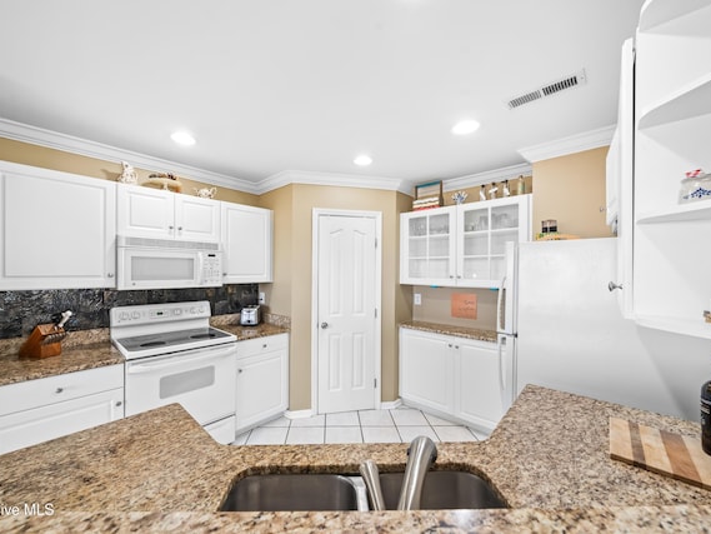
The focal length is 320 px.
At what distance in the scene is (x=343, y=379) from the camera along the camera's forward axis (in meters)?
3.24

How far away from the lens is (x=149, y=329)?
2.65 m

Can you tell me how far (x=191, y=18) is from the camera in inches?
48.4

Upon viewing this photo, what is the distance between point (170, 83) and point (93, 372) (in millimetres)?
1791

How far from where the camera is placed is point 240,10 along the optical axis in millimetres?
1203

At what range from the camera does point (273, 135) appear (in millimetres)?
2292

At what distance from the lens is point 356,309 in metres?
3.29

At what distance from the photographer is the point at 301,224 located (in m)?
3.13

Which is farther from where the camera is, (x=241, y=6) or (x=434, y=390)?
(x=434, y=390)

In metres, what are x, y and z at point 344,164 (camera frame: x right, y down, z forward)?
(-0.11, -0.94, 2.90)

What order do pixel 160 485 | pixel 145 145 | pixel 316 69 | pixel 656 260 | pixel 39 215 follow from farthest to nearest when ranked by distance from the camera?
pixel 145 145
pixel 39 215
pixel 316 69
pixel 656 260
pixel 160 485

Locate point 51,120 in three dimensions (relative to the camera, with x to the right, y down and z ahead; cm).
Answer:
(-202, -97, 200)

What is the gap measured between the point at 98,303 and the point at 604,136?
3.97m

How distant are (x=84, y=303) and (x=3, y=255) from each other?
677mm

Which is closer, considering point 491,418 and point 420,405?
point 491,418

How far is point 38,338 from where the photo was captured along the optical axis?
1.95m

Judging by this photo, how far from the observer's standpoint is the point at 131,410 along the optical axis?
2051 millimetres

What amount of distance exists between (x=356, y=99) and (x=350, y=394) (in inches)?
106

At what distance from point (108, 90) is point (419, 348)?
3.14 m

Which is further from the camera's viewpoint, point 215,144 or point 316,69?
point 215,144

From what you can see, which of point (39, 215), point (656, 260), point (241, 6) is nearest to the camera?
point (656, 260)

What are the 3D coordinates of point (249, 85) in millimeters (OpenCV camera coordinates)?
(-579, -981, 1682)

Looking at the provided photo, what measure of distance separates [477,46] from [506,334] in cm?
171
